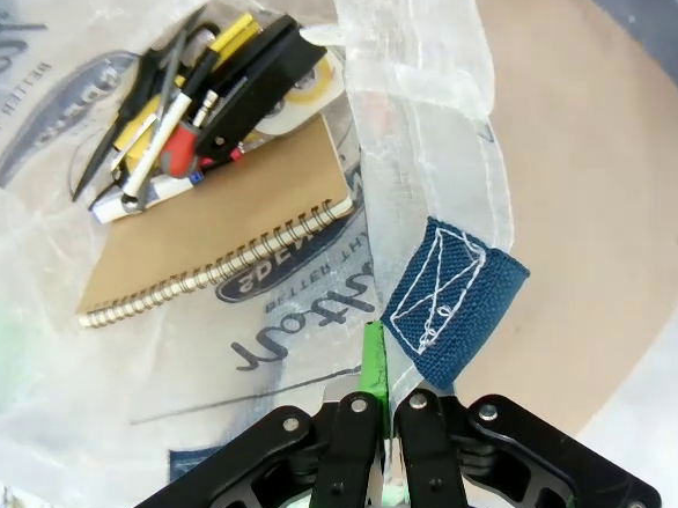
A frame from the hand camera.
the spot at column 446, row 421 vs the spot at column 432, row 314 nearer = The spot at column 446, row 421
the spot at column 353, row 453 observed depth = 3.2 inches
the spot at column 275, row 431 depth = 3.4 inches
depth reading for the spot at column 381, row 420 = 3.6 inches
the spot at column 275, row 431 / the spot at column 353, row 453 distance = 0.7 inches
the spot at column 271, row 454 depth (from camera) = 3.2 inches
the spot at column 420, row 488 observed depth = 2.7 inches
